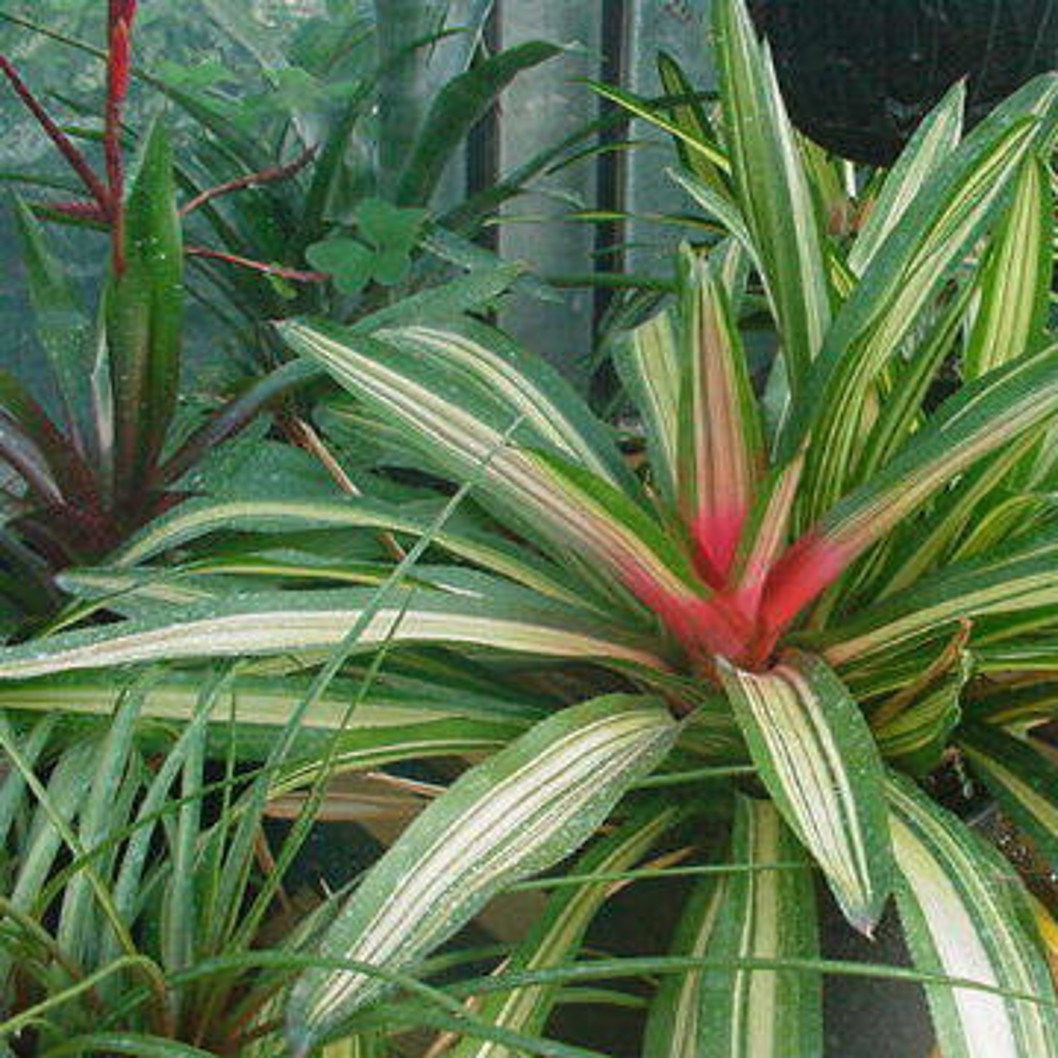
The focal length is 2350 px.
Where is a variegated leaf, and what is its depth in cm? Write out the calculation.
Pixel: (821, 774)
Edge pixels: (774, 668), (880, 918)
Apparent size = sqrt((880 - 774)**2 + (918 - 668)**2) = 272 px
Real size ~ 12.6 cm
Distance from the camera = focal length * real size / apparent size = 2350 * 12.6 / 272 = 108.9 cm
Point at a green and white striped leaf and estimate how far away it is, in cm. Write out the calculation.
Pixel: (342, 515)
Edge pixels: (154, 521), (559, 574)
Apparent size = sqrt((559 - 154)**2 + (574 - 521)**2) = 408 px
Real size ~ 22.3 cm
Distance from the camera = focal length * real size / apparent size = 2350 * 22.3 / 408 = 128.4 cm
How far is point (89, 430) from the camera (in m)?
1.449
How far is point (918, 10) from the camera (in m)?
1.465
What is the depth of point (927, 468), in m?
1.166
